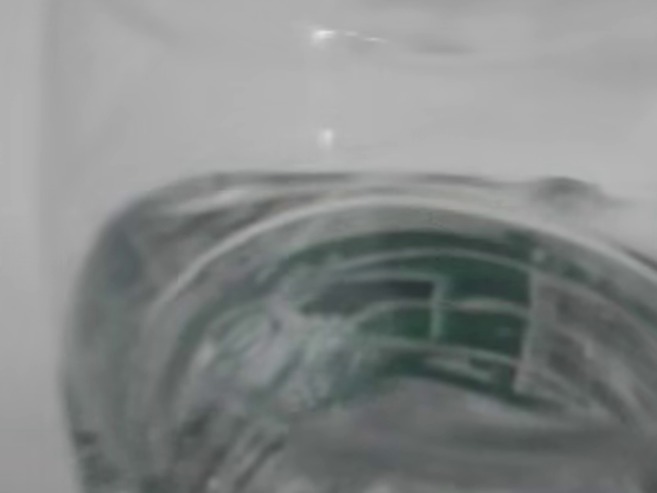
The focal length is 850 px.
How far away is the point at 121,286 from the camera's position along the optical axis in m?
0.238

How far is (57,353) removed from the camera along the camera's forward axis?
0.213 m

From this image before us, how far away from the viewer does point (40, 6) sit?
44.2cm

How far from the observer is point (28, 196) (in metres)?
0.278

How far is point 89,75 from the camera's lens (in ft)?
1.228

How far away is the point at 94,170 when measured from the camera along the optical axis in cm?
30.1

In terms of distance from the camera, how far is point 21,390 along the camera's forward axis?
0.663 ft
